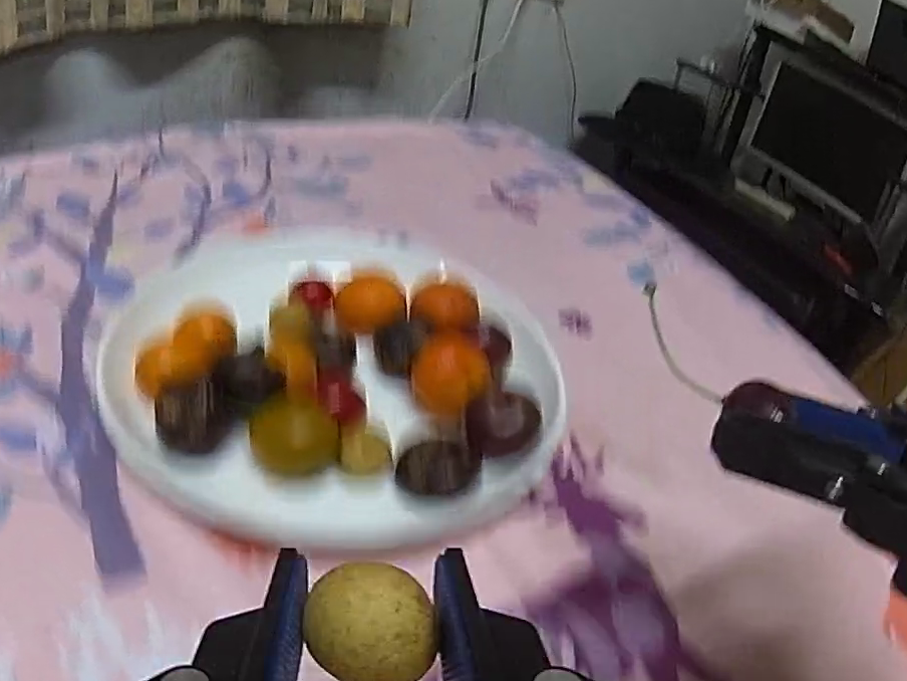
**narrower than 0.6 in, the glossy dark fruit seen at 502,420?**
No.

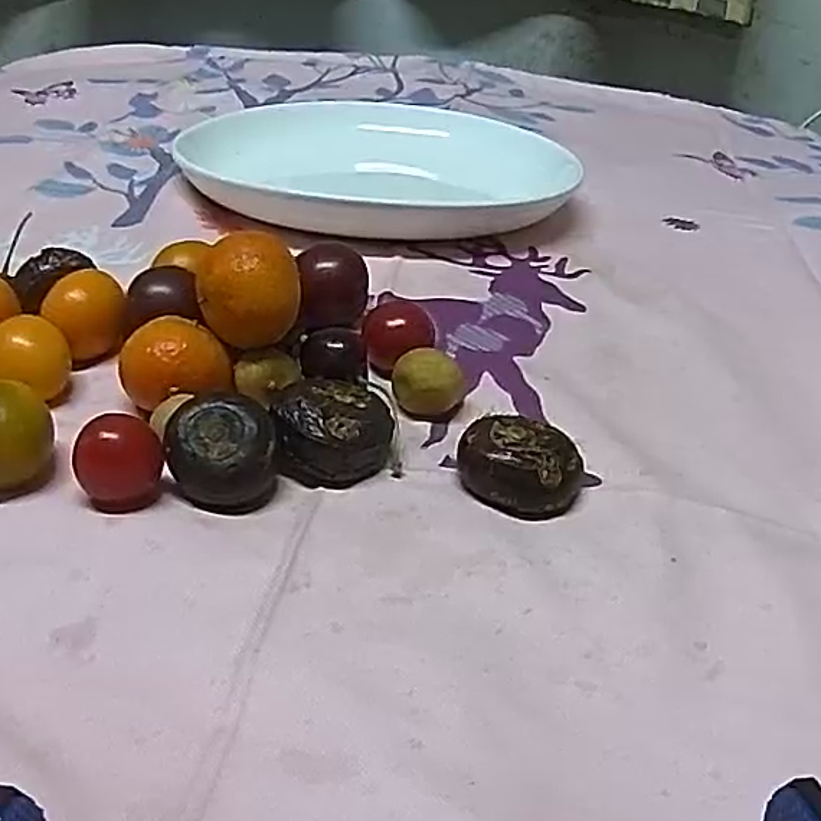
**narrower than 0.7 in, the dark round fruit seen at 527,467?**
No.

